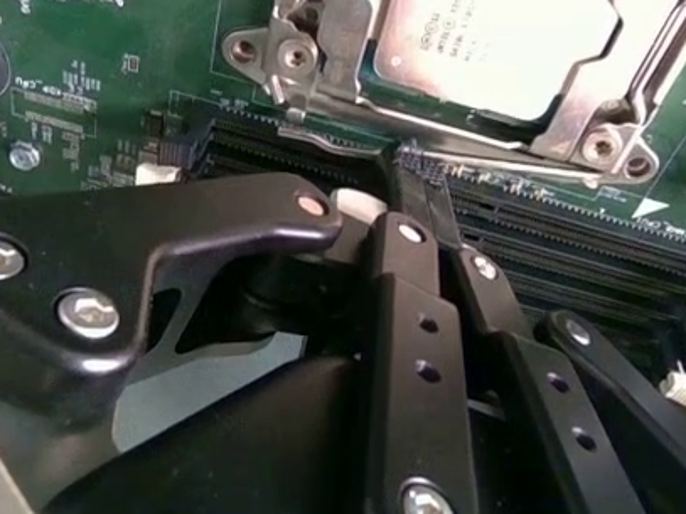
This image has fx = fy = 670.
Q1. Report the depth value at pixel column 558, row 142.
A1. 144 mm

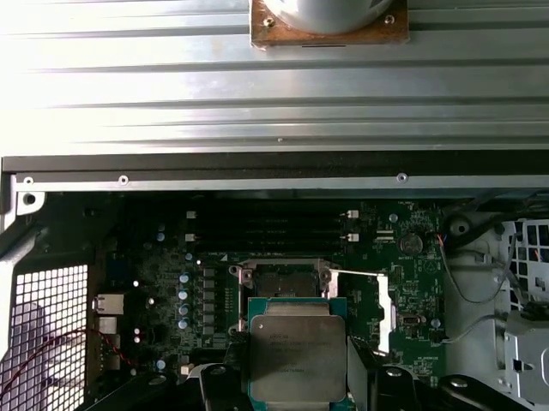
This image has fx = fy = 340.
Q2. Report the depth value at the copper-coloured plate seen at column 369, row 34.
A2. 339 mm

